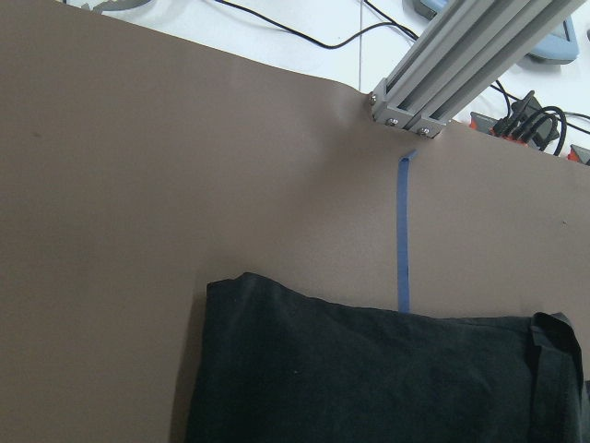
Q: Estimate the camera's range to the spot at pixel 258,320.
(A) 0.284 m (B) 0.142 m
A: A
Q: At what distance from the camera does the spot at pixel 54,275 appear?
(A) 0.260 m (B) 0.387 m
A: A
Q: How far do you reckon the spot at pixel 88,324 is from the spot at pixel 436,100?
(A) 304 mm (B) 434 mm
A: A
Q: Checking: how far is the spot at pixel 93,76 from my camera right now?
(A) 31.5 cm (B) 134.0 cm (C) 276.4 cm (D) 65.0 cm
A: A
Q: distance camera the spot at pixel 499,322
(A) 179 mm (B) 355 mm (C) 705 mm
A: B
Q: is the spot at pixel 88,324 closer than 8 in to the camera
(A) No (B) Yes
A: A
